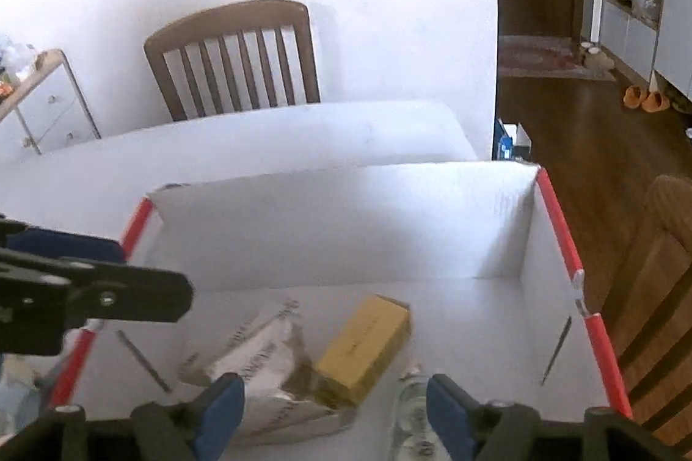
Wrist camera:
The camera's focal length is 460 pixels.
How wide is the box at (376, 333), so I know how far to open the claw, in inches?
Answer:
~1.5 in
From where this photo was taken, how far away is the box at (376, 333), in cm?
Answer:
~29.5 cm
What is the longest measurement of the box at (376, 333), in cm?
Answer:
~7.7 cm
